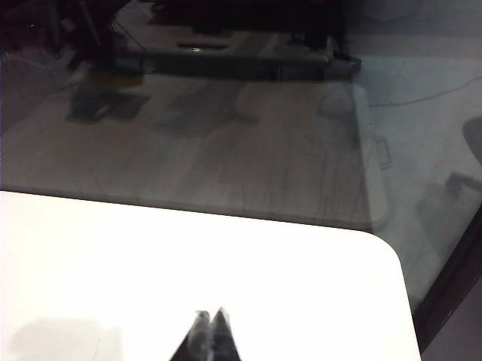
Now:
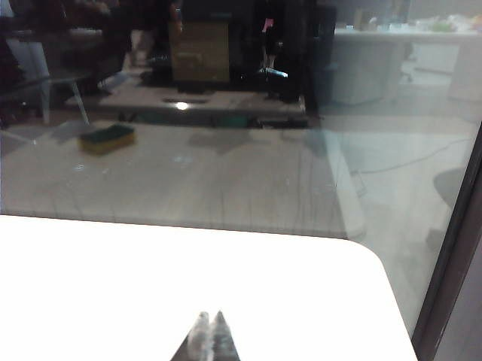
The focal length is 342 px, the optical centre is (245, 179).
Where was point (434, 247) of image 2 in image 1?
[454, 238]
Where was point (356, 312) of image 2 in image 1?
[370, 318]
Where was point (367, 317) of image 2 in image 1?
[380, 323]
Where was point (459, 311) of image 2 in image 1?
[469, 300]
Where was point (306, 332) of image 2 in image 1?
[322, 337]
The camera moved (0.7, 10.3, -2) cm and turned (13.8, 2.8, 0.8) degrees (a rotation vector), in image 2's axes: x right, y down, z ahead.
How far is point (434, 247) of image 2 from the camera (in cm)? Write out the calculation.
Match in image 1: (454, 238)
Lens distortion: small
With the camera's turn undone = (454, 238) rotated by (-13.8, -2.8, -0.8) degrees = (447, 322)
Disparity in y = 322 − 247 = 75 px
Pixels from centre = 322 − 179 = 143 px
Depth = (focal length × move down − pixels from centre × move ahead) / disparity = (342 × 10.3 − 143 × (-2)) / 75 = (3522.6 − (-286)) / 75 = 3808.6 / 75 = 50.8 cm
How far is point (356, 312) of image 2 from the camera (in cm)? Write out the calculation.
Match in image 1: (370, 318)
Lens distortion: small
With the camera's turn undone = (370, 318) rotated by (-13.8, -2.8, -0.8) degrees = (370, 421)
Disparity in y = 421 − 312 = 109 px
Pixels from centre = 421 − 179 = 242 px
Depth = (focal length × move down − pixels from centre × move ahead) / disparity = (342 × 10.3 − 242 × (-2)) / 109 = (3522.6 − (-484)) / 109 = 4006.6 / 109 = 36.8 cm
